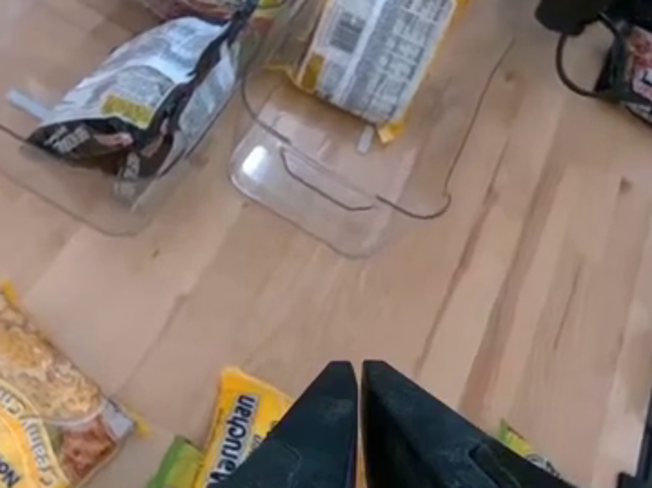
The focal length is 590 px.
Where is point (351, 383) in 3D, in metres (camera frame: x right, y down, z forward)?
(0.004, 0.021, 0.089)

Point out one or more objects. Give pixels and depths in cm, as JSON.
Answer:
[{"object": "silvery-dark packet", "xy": [131, 104], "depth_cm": 37.0}]

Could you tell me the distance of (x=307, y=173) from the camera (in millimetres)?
516

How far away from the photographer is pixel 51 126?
40.4cm

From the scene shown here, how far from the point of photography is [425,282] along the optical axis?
0.517 metres

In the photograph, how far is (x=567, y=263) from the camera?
1.925ft

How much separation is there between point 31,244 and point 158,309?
10.0cm

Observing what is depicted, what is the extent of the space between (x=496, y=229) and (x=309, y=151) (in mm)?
195

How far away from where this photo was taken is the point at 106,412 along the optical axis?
0.355 meters

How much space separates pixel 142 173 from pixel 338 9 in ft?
0.726

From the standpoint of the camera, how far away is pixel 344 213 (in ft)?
1.687

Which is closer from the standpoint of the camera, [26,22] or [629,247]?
[26,22]

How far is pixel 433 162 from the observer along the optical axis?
0.574 meters

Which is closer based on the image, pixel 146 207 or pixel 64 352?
pixel 64 352

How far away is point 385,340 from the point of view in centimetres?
48.1

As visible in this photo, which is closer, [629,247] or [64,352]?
[64,352]

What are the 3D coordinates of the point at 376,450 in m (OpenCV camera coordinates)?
(0.007, 0.031, 0.086)

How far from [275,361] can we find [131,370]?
4.11 inches
